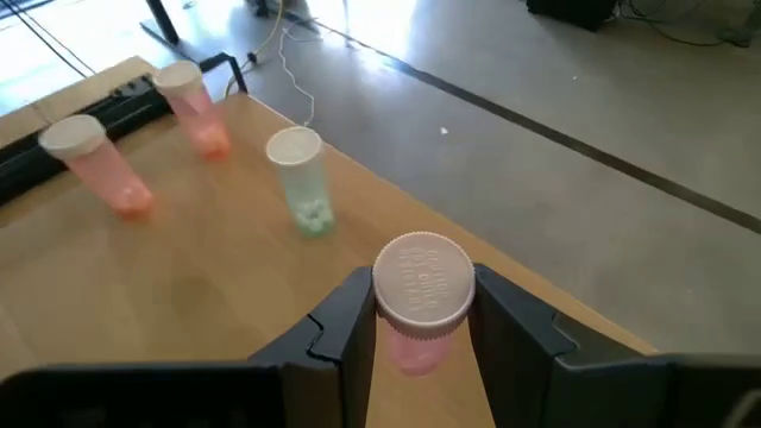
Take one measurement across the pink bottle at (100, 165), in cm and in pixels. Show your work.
Real size ≈ 2.6 cm
Endpoints: (85, 183), (115, 148)
Apparent size = √((115 − 85)² + (183 − 148)²) = 46 px
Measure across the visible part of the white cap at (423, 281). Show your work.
Real size ≈ 2.8 cm
Endpoints: (423, 232), (423, 338)
Apparent size = 338 − 232 = 106 px
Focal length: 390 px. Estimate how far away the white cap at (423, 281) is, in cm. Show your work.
Distance = focal length × real size ÷ apparent size = 390 × 2.8 ÷ 106 = 10.3 cm
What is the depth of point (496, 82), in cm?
199.7
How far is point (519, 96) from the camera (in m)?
1.915
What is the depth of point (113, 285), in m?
0.211
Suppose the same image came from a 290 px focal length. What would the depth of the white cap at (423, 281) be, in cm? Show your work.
Distance = focal length × real size ÷ apparent size = 290 × 2.8 ÷ 106 = 7.7 cm
